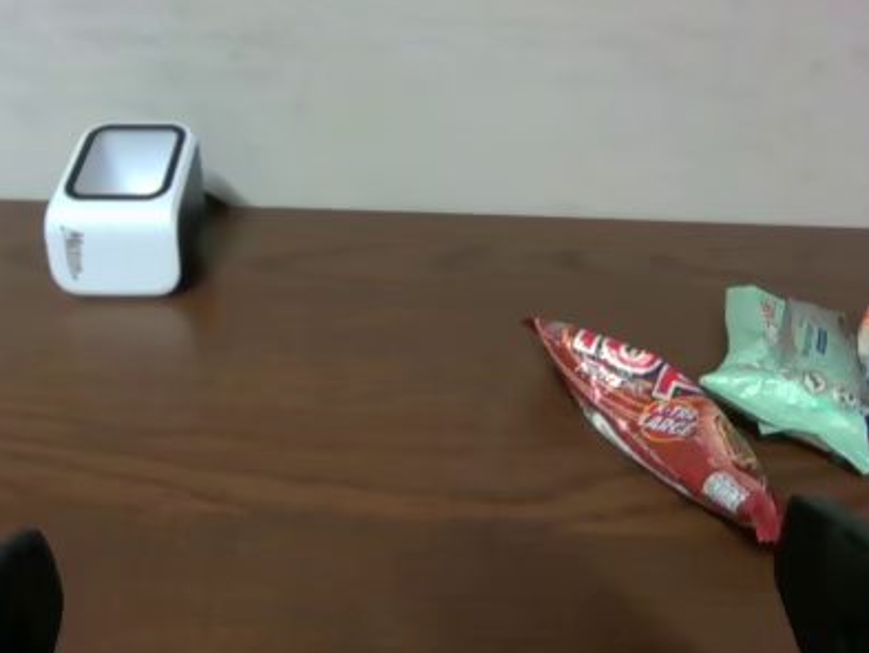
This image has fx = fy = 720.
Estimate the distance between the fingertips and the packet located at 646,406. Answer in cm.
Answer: 28.4
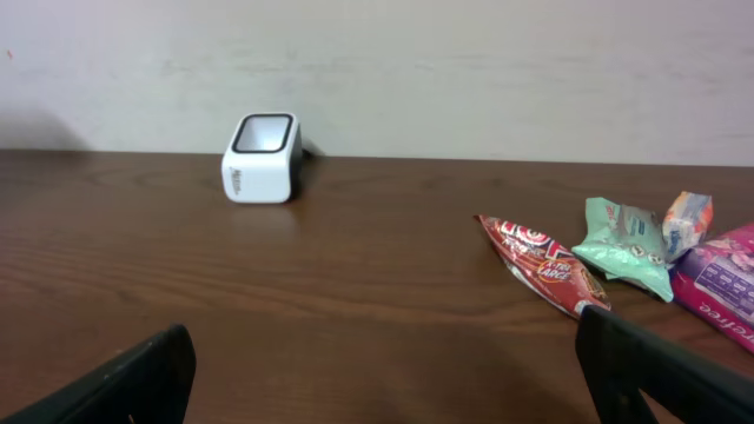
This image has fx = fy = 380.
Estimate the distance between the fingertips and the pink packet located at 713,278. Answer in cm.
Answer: 33.4
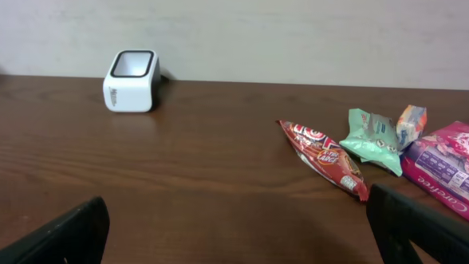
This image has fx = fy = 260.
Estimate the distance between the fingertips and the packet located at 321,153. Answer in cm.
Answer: 28.3
